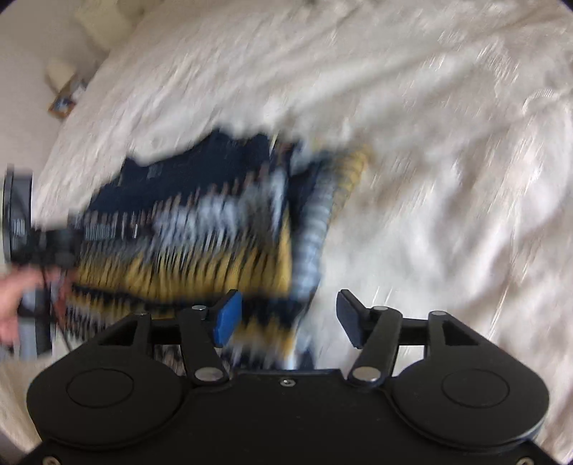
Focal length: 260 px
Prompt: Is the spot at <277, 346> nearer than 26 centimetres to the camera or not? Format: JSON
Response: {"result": true}

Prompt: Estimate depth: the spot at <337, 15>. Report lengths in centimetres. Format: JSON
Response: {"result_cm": 33.3}

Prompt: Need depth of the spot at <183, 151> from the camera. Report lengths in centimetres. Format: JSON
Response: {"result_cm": 30.1}

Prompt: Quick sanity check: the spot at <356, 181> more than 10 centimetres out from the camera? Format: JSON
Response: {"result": true}

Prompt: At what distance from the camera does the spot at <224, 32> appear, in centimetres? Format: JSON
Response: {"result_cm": 46.6}

